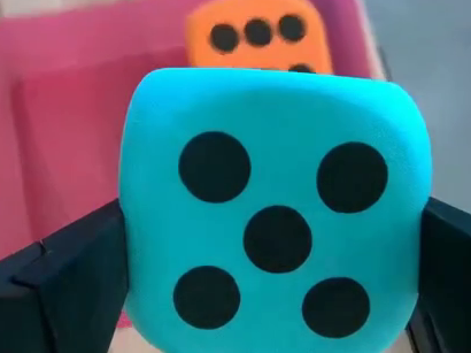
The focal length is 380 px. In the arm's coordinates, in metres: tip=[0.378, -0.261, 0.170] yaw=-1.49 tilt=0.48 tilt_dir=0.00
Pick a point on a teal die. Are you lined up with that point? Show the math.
Teal die: at (277, 158)
Spot straight below the gripper: (276, 212)
Offset right in the picture ≈ -0.003 m
Offset up in the picture ≈ 0.013 m
Picture right, in the arm's axes = (cos(yaw), sin(yaw)) = (cos(-1.49), sin(-1.49)) = (0.081, -0.997)
Picture up, in the arm's axes = (-sin(yaw), cos(yaw)) = (0.997, 0.081)
Move = offset right × picture right + offset up × picture up = -0.003 × (0.081, -0.997) + 0.013 × (0.997, 0.081) = (0.013, 0.004) m
New position = tip + move = (0.378, -0.261) + (0.013, 0.004) = (0.391, -0.257) m
Distance to move = √(0.013² + 0.004²) = 0.014 m
Lined up (within 0.02 m)? 0.014 < 0.02, so yes
